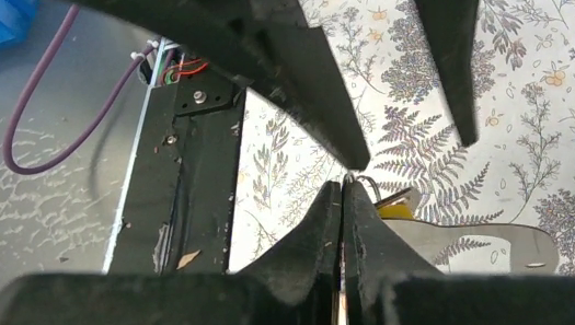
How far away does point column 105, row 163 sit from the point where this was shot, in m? 0.542
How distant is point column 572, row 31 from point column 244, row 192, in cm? 33.6
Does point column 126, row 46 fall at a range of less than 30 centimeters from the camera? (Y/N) N
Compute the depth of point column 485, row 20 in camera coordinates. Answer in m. 0.437
